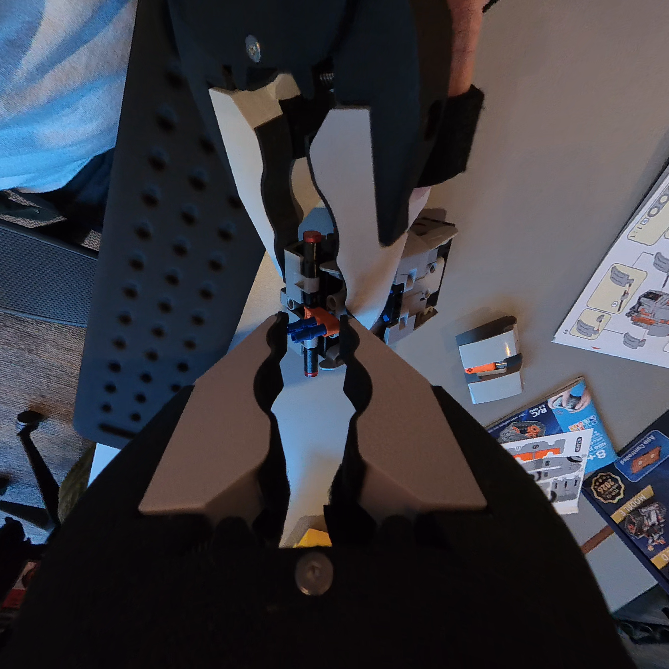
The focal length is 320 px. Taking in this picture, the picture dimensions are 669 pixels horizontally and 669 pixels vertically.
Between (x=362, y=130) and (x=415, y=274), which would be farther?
(x=415, y=274)

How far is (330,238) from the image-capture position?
0.531ft

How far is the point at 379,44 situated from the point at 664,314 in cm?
33.9

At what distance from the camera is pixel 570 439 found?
12.94 inches

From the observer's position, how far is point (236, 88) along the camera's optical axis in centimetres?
11.6

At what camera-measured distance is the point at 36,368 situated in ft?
3.247

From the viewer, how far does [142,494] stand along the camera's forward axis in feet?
0.205

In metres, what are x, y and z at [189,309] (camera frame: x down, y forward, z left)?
(-0.016, 0.225, 0.104)

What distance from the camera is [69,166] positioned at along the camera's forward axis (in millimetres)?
291

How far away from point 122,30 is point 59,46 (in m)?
0.034

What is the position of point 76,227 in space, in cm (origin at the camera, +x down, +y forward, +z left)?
(-15.6, 46.5, 38.1)

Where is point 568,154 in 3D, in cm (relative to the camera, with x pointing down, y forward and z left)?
(-11.8, 22.8, -15.4)

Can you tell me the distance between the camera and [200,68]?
0.116 metres

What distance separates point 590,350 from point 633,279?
64 mm

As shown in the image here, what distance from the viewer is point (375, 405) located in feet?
0.288

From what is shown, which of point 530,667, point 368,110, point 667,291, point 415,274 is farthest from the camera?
point 667,291

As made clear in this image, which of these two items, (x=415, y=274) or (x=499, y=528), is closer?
(x=499, y=528)

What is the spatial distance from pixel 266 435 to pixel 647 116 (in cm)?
30.7

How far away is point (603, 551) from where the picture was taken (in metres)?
0.426

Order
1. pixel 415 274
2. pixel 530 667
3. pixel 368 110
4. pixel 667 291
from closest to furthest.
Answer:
pixel 530 667 < pixel 368 110 < pixel 415 274 < pixel 667 291

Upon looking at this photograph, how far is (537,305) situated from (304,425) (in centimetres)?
22.4

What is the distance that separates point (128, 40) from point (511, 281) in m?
0.297

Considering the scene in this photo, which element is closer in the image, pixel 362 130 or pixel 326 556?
pixel 326 556
